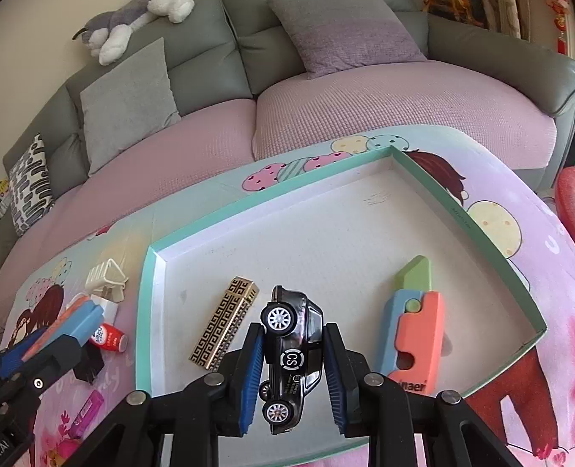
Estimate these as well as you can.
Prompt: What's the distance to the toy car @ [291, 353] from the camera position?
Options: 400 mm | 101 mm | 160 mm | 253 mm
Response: 101 mm

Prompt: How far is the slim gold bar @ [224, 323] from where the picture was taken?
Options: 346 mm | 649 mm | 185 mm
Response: 185 mm

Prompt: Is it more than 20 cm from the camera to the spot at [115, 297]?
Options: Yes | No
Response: Yes

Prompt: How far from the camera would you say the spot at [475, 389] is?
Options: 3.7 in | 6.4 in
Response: 3.7 in

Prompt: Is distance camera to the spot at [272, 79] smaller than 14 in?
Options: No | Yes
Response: No

